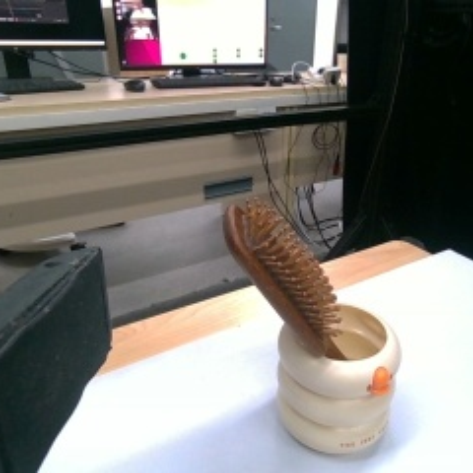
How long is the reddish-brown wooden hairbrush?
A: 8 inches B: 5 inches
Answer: B: 5 inches
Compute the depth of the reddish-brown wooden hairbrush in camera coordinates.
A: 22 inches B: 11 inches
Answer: B: 11 inches
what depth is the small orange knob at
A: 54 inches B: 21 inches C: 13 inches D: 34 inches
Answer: C: 13 inches
